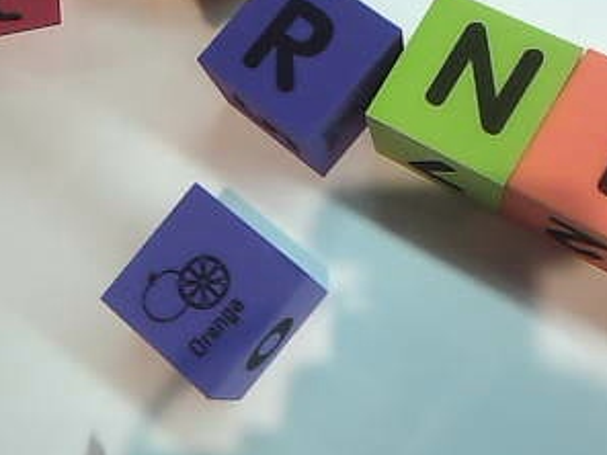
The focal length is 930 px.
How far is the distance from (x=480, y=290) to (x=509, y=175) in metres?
0.062

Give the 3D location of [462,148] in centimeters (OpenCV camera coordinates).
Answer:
(5.2, -2.6, 31.0)

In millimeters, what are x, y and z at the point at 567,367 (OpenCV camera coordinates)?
(92, 49, 346)

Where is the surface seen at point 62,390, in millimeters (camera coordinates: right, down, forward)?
(-96, 65, 371)

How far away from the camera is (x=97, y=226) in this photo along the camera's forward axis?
380 mm

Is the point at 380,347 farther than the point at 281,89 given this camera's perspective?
Yes

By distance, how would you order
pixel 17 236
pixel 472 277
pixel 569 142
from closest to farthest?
pixel 569 142, pixel 472 277, pixel 17 236

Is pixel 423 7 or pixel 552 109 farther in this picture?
pixel 423 7

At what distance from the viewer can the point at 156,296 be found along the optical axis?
0.318m

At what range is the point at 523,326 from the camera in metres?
0.350

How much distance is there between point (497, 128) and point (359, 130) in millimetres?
68

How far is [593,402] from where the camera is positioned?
343 mm

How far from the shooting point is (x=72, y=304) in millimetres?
376

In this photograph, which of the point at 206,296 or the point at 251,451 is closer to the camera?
the point at 206,296

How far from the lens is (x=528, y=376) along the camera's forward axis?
347 mm

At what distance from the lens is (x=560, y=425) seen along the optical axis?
34.3 centimetres

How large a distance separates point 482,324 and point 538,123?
3.24 inches

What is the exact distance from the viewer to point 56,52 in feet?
1.297

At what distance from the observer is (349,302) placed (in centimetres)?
36.0

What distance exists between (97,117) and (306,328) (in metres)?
0.125

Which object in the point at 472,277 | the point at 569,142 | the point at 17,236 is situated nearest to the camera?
the point at 569,142

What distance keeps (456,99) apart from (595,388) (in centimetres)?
11.4

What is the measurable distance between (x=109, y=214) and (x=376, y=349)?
0.393ft
